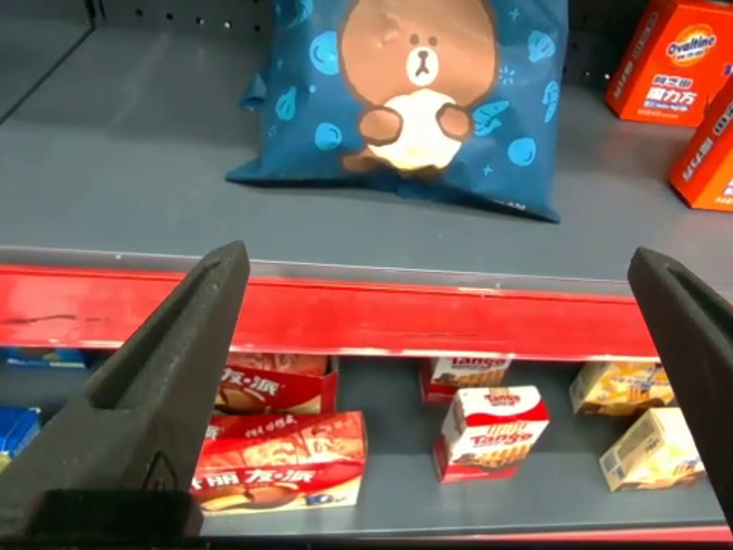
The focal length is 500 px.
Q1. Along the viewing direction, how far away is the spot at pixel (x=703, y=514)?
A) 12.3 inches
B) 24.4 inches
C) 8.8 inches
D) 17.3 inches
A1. B

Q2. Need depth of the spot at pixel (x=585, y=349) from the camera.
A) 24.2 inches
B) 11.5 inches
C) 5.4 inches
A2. B

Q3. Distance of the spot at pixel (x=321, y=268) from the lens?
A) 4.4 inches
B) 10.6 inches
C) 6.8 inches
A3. B

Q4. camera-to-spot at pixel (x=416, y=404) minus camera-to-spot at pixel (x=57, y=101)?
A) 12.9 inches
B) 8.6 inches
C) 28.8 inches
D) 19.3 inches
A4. A

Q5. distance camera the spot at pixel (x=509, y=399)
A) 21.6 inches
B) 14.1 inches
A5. A

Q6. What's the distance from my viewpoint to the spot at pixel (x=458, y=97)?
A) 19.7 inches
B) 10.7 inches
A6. B

